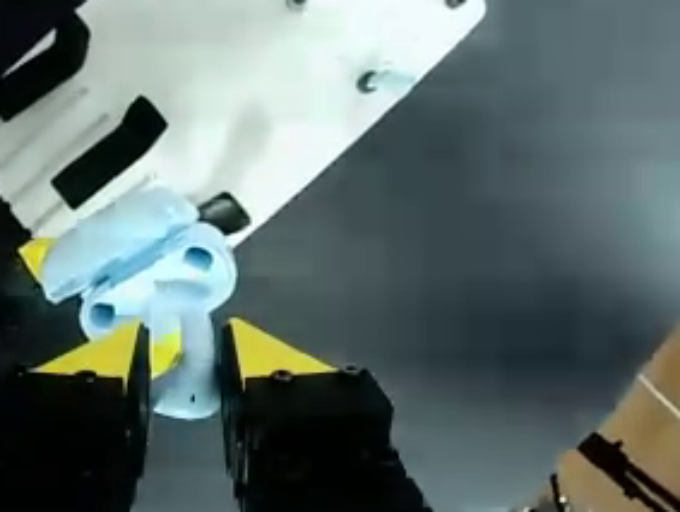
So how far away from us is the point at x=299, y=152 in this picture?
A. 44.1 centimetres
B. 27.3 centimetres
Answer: B. 27.3 centimetres
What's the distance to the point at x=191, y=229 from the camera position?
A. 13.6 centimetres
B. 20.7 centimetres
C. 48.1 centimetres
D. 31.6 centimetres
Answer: A. 13.6 centimetres
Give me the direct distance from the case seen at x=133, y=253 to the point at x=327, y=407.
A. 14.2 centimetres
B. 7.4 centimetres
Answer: B. 7.4 centimetres
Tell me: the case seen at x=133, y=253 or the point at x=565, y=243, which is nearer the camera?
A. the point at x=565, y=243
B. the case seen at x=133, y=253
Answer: B. the case seen at x=133, y=253
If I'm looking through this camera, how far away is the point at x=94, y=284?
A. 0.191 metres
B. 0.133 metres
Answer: B. 0.133 metres
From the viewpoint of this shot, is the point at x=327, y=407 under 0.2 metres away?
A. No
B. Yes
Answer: B. Yes
